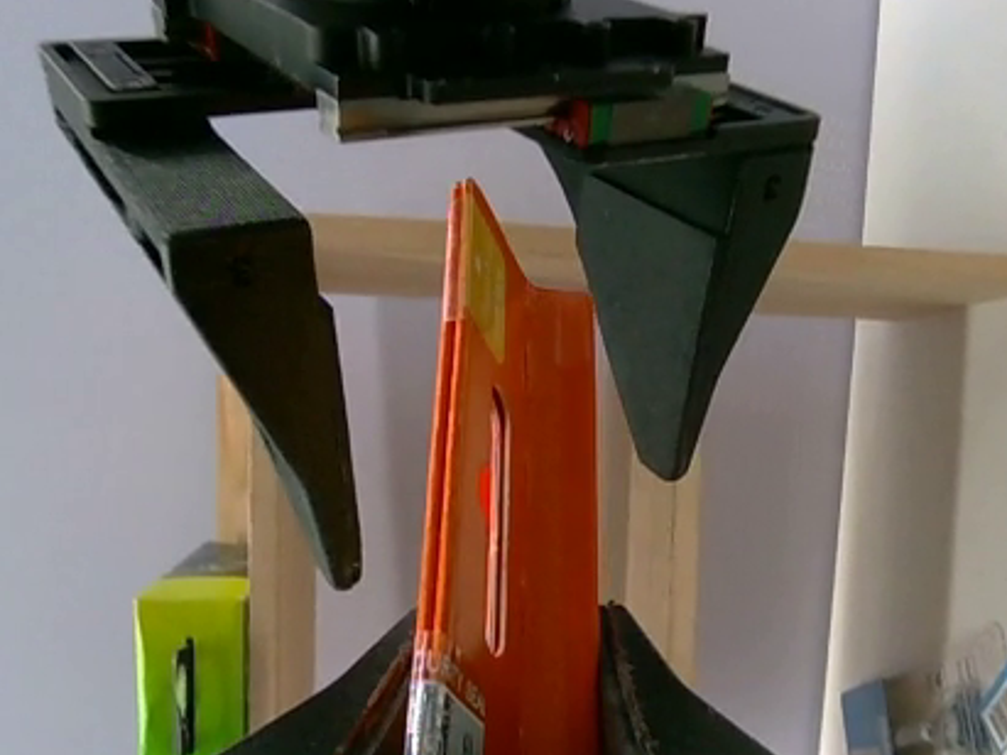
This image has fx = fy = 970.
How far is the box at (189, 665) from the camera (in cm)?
45.8
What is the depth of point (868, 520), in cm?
74.2
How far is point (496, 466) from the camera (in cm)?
12.8
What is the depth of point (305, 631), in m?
0.516
